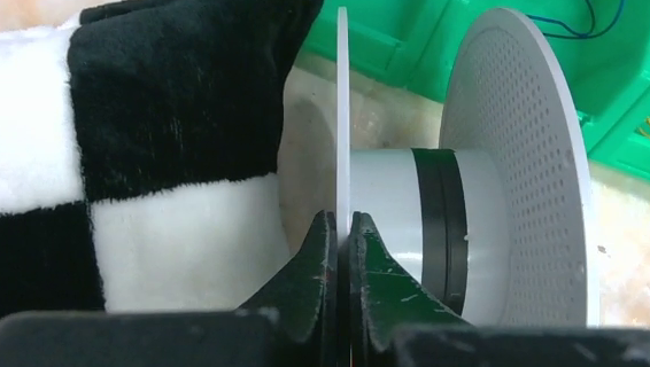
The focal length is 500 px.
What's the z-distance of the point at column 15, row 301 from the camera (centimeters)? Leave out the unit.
14.2
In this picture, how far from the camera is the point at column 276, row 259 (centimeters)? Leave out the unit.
20.3
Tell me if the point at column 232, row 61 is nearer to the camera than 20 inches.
yes
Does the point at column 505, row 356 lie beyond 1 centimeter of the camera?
yes
